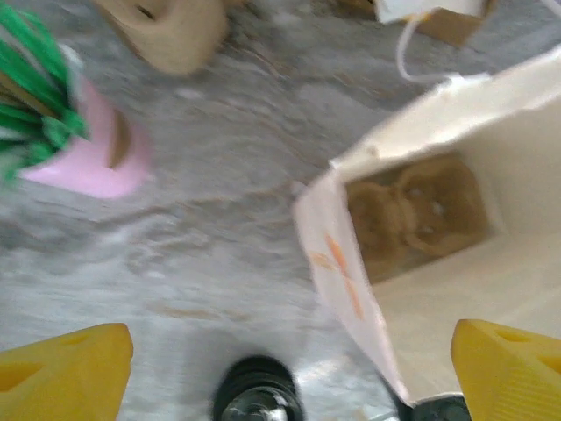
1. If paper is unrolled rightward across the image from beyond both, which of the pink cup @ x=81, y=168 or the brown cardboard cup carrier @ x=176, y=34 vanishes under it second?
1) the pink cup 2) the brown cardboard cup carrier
2
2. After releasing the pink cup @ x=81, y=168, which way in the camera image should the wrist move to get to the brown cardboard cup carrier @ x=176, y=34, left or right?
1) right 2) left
1
